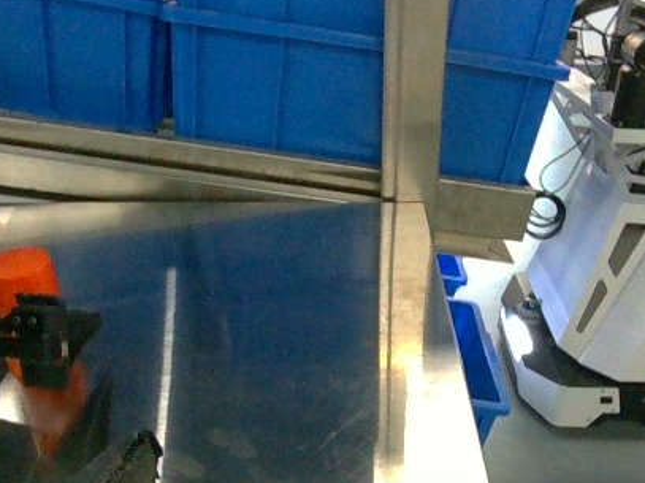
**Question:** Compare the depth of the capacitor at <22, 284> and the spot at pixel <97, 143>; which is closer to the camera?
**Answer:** The capacitor at <22, 284>.

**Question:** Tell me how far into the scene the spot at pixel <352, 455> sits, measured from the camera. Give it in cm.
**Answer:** 37.9 centimeters.

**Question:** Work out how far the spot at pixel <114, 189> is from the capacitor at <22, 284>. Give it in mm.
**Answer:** 362 millimeters.

